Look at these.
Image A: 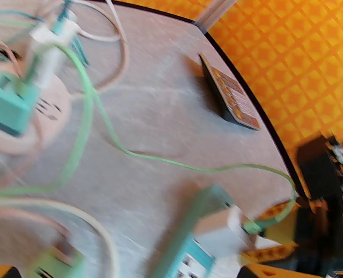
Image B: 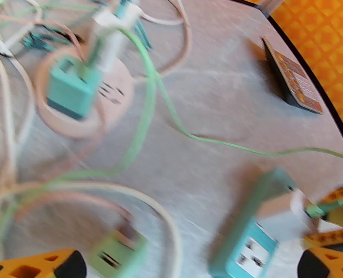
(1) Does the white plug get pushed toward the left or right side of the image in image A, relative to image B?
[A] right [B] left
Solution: [B]
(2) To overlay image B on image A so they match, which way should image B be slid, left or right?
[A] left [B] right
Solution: [A]
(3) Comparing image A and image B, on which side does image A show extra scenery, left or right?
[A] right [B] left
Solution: [A]
